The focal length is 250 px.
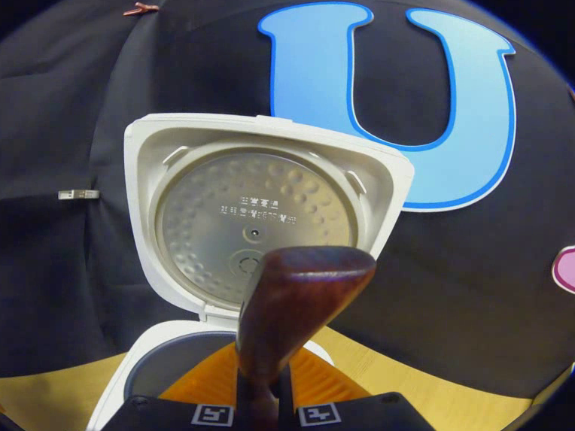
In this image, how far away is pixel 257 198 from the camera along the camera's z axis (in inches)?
7.29

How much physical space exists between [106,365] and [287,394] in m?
0.342

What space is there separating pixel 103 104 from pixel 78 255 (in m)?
0.433

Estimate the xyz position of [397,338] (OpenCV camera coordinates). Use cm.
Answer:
(19.4, 22.4, 33.0)

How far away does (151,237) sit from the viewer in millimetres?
199

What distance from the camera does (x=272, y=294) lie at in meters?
0.064

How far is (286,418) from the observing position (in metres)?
0.055

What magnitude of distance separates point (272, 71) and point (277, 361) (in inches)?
12.88

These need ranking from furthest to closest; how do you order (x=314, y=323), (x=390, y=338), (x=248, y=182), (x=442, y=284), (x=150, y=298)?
(x=150, y=298) > (x=390, y=338) > (x=442, y=284) > (x=248, y=182) > (x=314, y=323)

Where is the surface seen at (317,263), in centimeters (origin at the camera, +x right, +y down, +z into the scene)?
(0.9, 1.5, 6.6)

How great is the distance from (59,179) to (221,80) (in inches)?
18.03

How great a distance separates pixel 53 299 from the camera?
36.4cm

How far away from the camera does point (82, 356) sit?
417mm

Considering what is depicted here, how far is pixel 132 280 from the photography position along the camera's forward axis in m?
0.524

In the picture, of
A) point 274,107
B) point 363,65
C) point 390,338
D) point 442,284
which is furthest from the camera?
point 390,338

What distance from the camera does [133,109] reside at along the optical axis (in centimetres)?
33.7

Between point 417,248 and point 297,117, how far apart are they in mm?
231

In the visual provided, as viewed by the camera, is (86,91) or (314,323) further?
(86,91)

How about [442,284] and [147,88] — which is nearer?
[442,284]

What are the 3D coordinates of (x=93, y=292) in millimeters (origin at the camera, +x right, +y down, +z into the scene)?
(-540, 238, 491)

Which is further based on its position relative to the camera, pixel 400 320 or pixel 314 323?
pixel 400 320

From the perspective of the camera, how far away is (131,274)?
52.2cm

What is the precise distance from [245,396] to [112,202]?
1.984 ft
